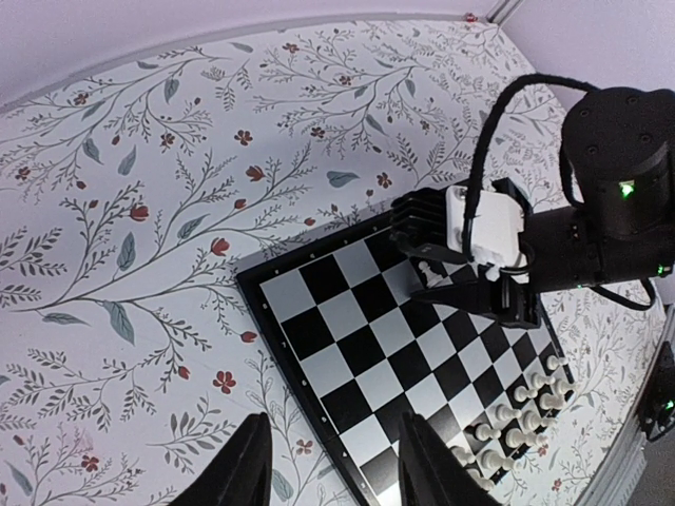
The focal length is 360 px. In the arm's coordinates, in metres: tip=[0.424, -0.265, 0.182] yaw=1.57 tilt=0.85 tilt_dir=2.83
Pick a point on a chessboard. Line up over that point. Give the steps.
Chessboard: at (364, 353)
Spot straight below the gripper: (256, 394)
Offset right in the picture ≈ 0.080 m
Offset up in the picture ≈ 0.033 m
Picture right, in the arm's axes = (cos(yaw), sin(yaw)) = (cos(1.57), sin(1.57)) = (0.001, 1.000)
Picture up, in the arm's axes = (-sin(yaw), cos(yaw)) = (-1.000, 0.001)
Move = offset right × picture right + offset up × picture up = 0.080 × (0.001, 1.000) + 0.033 × (-1.000, 0.001) = (-0.033, 0.080) m
Goal = tip + move = (0.424, -0.265) + (-0.033, 0.080) = (0.391, -0.185) m
Distance to move = √((-0.033)² + 0.080²) = 0.087 m
Lined up to begin with (within 0.02 m)? 0.087 ≥ 0.02, so no
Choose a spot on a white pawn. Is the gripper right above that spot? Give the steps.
White pawn: at (486, 432)
Spot straight below the gripper: (256, 394)
Offset right in the picture ≈ 0.198 m
Offset up in the picture ≈ -0.044 m
Picture right, in the arm's axes = (cos(yaw), sin(yaw)) = (cos(1.57), sin(1.57)) = (0.001, 1.000)
Picture up, in the arm's axes = (-sin(yaw), cos(yaw)) = (-1.000, 0.001)
Move = offset right × picture right + offset up × picture up = 0.198 × (0.001, 1.000) + (-0.044) × (-1.000, 0.001) = (0.044, 0.198) m
Goal = tip + move = (0.424, -0.265) + (0.044, 0.198) = (0.468, -0.067) m
Distance to move = √(0.044² + 0.198²) = 0.203 m
Lined up (within 0.02 m)? 0.203 ≥ 0.02, so no
